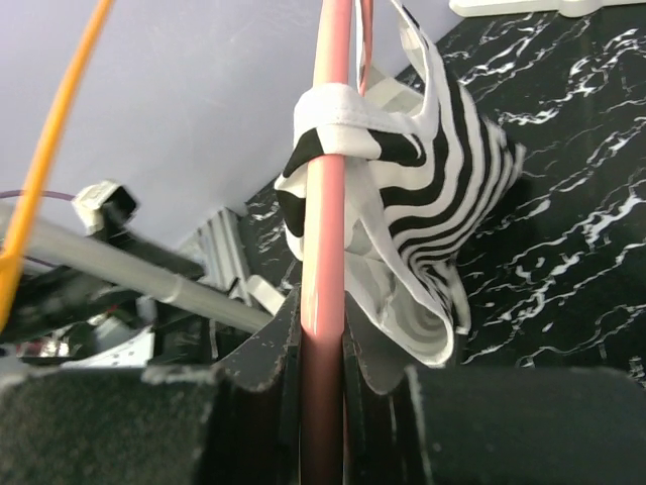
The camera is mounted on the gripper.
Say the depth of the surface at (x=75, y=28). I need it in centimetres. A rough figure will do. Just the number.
49

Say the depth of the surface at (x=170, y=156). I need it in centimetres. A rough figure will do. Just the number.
66

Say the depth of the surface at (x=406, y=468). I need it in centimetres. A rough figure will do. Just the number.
4

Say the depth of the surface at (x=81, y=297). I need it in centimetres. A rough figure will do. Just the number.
35

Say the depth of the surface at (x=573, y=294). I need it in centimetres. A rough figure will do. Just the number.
39

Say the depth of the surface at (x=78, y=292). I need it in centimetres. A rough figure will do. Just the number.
35

